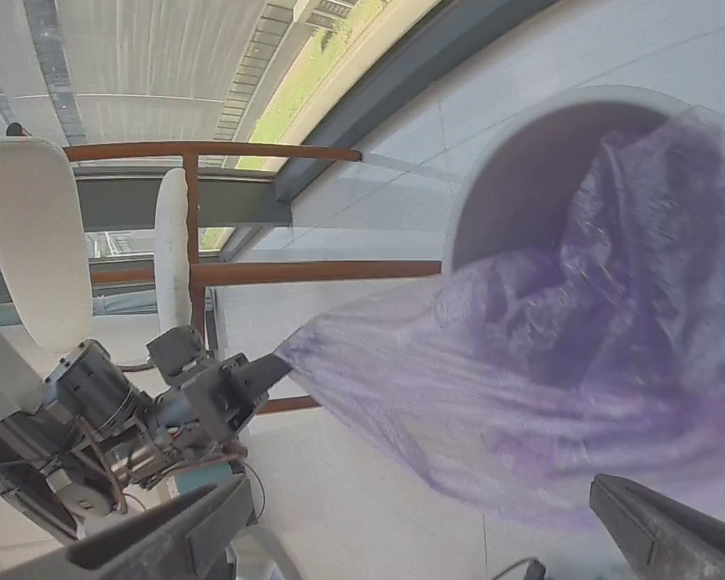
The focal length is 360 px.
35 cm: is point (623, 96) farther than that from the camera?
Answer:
No.
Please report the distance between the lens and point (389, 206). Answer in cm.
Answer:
73.3
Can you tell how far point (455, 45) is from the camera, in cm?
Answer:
48.4
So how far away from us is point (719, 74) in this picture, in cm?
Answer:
22.0
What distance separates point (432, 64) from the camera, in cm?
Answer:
53.5
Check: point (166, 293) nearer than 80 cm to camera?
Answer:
Yes.
